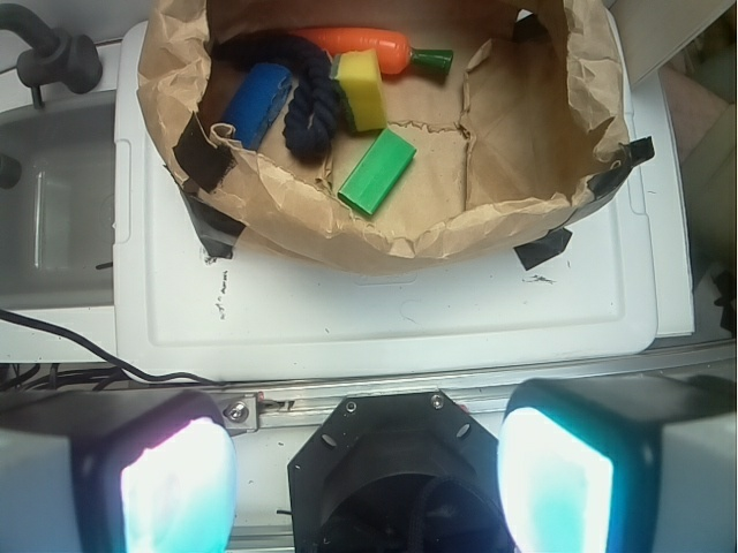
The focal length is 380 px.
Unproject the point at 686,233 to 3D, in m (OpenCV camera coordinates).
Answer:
(0.264, -0.038, 0.277)

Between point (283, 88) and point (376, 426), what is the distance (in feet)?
0.819

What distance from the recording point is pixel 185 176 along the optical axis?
176 mm

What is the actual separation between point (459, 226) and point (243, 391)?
198mm

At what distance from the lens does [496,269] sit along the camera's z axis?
0.280 meters

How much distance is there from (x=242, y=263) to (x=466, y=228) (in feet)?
0.594

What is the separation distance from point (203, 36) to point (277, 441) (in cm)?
26.1

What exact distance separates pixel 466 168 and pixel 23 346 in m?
0.381

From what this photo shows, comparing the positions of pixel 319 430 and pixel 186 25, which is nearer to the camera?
pixel 186 25

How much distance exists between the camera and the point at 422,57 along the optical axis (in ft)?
0.896

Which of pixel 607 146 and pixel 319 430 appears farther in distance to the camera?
pixel 319 430

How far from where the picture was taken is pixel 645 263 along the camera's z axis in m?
0.277

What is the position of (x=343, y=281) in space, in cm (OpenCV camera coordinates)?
(-0.6, 0.0, 28.2)

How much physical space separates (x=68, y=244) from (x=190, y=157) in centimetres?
21.2

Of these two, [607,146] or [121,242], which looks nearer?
[607,146]

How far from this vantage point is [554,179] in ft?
0.899

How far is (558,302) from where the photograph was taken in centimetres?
27.7

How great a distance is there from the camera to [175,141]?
0.172 metres

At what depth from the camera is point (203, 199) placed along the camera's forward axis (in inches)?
7.27

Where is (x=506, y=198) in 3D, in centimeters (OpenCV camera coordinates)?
(11.6, -6.2, 27.9)

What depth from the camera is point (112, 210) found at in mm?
294
